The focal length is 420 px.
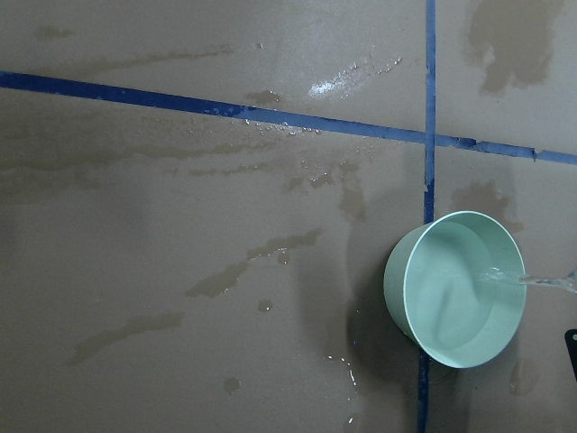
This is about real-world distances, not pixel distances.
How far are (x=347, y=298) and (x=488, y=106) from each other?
0.736 feet

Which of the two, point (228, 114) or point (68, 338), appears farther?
point (228, 114)

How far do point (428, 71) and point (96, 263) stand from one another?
308 mm

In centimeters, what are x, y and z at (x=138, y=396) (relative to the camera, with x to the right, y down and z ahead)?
(-9.9, 11.7, 27.7)

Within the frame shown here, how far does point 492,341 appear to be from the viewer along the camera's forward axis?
0.34 meters

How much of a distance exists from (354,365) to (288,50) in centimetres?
25.2

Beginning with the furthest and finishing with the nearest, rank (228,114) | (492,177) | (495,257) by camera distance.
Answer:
(492,177) → (495,257) → (228,114)

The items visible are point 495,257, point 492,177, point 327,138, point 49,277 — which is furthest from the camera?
point 492,177

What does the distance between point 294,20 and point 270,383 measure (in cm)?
27.6

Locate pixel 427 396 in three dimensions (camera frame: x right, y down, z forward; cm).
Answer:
(11.8, 15.1, 35.7)

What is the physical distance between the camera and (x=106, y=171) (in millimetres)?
274

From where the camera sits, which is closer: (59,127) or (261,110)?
(59,127)

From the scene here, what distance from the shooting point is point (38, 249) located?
0.26m

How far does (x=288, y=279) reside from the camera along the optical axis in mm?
316

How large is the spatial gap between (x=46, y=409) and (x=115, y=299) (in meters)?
0.08

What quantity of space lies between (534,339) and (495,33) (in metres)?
0.29

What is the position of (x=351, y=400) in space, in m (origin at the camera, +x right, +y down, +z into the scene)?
(0.049, 0.144, 0.331)

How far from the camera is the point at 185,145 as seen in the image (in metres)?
0.29

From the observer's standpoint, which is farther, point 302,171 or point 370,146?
point 370,146

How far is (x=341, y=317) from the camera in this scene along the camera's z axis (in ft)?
1.08

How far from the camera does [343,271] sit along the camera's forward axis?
333mm

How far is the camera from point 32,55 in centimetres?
26.1

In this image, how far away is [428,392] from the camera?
35.7 centimetres
